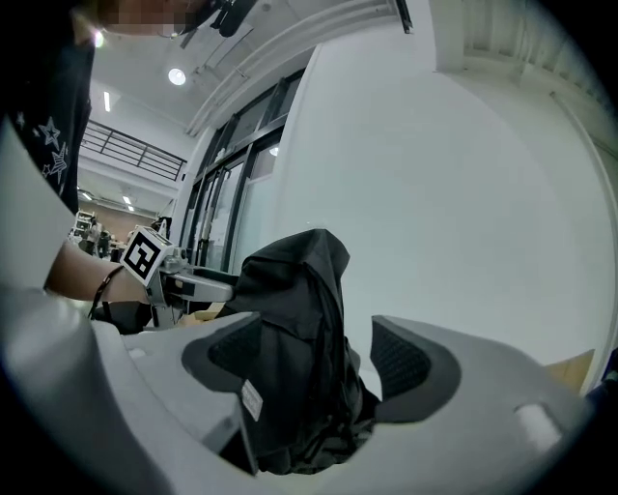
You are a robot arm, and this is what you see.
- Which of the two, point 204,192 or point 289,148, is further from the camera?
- point 204,192
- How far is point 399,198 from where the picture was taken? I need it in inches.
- 20.7 in
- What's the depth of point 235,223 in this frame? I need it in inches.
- 62.4 in
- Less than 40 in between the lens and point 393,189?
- yes
